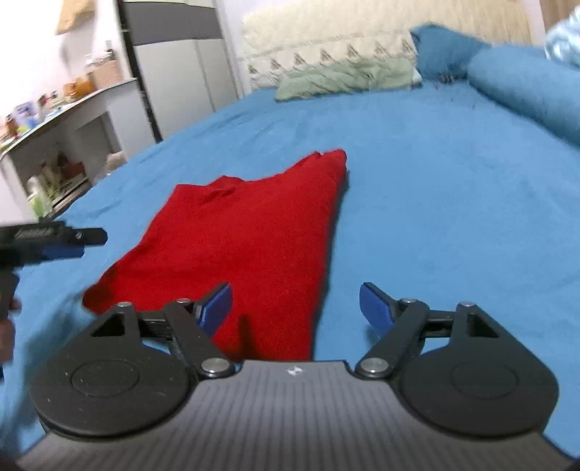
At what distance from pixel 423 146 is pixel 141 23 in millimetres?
1290

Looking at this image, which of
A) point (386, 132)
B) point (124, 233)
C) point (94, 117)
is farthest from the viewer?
point (94, 117)

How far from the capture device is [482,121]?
0.50 m

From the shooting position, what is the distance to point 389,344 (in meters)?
0.07

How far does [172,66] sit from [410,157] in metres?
1.26

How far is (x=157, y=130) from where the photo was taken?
1.04 metres

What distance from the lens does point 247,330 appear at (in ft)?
0.52

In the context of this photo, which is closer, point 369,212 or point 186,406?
point 186,406

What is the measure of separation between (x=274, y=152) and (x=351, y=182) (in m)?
0.22

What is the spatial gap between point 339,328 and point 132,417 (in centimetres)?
15.6

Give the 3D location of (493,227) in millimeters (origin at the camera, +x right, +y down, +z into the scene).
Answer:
(198, -1, 215)

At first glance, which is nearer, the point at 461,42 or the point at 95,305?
the point at 95,305

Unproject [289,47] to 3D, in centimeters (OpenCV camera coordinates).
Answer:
(-2.2, -105.5, 131.9)

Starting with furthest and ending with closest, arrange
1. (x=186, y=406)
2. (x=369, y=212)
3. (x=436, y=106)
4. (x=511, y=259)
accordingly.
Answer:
(x=436, y=106), (x=369, y=212), (x=511, y=259), (x=186, y=406)

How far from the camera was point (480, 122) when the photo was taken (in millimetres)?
492

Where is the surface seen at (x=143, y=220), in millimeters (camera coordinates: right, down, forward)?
(-231, -13, 374)

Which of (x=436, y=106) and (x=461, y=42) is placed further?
(x=461, y=42)

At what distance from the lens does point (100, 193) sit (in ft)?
1.75

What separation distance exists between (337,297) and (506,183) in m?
0.28

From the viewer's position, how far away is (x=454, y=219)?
0.789ft

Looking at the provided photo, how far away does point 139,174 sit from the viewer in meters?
0.58

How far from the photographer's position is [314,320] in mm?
182

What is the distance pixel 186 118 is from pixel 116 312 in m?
1.38
